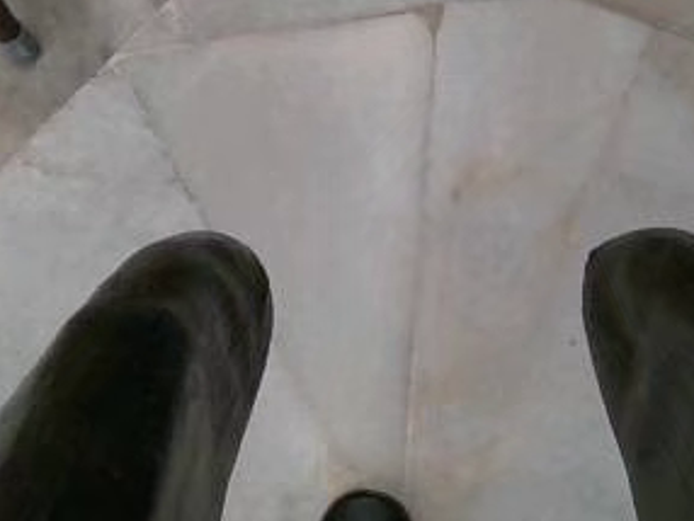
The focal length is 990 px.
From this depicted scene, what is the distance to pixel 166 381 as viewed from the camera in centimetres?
7.3

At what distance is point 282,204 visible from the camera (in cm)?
68.4

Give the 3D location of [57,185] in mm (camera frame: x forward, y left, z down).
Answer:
(702, 207, -54)

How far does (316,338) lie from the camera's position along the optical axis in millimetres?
671

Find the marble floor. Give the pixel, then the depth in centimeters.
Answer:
(319,117), 69.0 centimeters

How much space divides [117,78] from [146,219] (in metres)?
0.107

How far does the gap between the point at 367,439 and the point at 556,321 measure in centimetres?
14.9

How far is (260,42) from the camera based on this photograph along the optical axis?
2.298 ft

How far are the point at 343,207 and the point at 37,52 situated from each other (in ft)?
0.842

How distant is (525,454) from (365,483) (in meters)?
0.107

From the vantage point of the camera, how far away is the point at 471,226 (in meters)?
0.670

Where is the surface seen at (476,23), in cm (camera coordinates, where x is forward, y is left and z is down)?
(68.7, -9.3, -17.0)

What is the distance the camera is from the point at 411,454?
0.654 m

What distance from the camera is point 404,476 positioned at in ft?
2.142

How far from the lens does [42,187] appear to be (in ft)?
2.306
